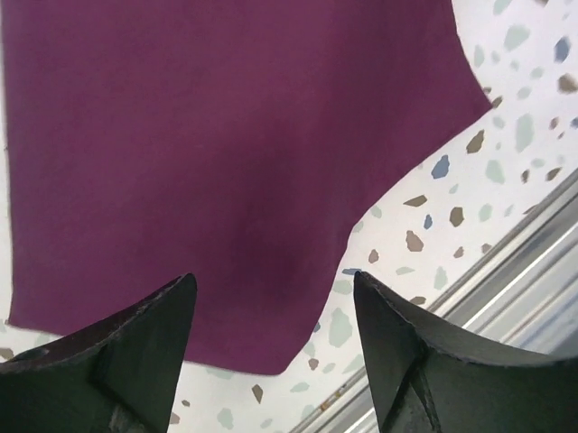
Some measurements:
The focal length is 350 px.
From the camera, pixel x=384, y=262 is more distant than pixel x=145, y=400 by 17.9 centimetres.
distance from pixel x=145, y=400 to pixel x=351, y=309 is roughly 20.6 centimetres
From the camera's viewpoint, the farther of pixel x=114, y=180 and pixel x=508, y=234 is pixel x=508, y=234.
